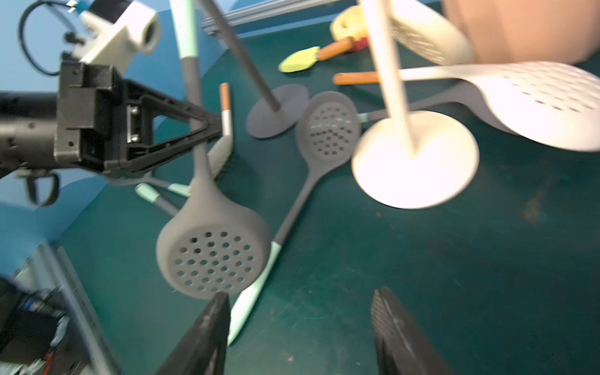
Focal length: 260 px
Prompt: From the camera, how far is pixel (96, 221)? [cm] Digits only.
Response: 55.8

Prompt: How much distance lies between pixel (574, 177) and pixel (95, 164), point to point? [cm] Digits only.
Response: 40.9

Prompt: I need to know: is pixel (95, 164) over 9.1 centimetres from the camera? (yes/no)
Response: yes

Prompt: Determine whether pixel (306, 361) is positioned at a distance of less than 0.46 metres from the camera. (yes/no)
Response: yes

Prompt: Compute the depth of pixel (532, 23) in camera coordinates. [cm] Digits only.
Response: 26.4

